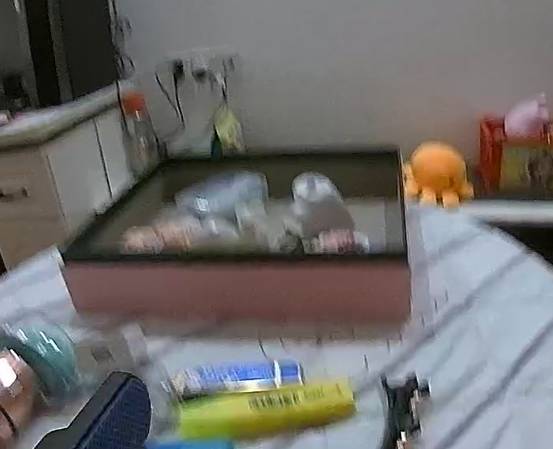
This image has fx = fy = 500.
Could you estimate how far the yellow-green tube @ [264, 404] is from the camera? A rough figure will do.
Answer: ~27 centimeters
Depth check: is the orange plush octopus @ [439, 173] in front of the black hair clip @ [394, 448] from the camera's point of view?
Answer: No
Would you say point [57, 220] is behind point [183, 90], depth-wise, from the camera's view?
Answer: No
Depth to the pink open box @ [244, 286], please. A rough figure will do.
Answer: ~36 centimeters
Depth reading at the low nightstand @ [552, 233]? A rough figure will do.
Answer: ~112 centimeters
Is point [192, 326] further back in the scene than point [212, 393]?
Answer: Yes
